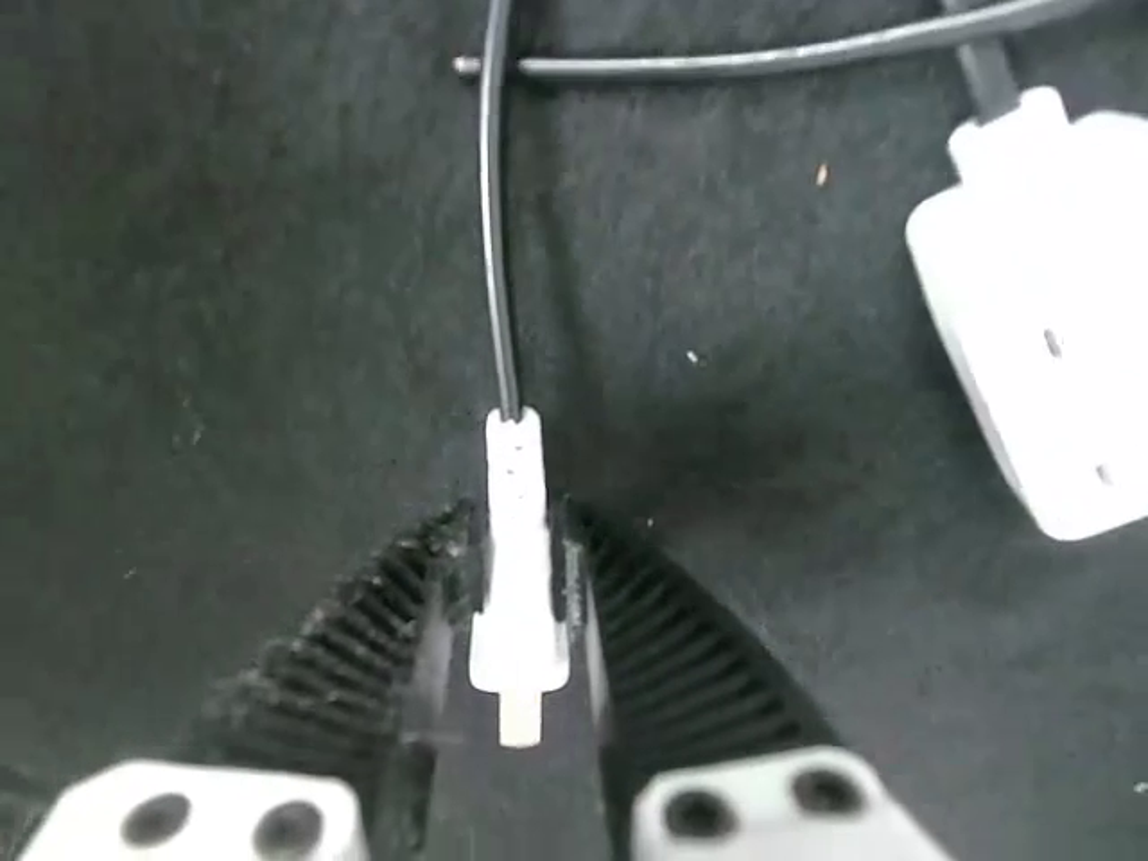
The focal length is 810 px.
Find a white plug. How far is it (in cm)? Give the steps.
Location: (517, 601)
Endpoints: (519, 422), (519, 747)
Size in the image = 747 - 422 = 325 px
True size ~ 5.2 cm
Depth = focal length * true size / size in the image = 810 * 5.2 / 325 = 13.0 cm
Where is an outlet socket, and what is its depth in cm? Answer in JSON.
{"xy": [1032, 359], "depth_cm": 11.5}
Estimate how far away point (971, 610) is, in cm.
15.3
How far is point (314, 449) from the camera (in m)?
0.143
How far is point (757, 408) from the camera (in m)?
0.134
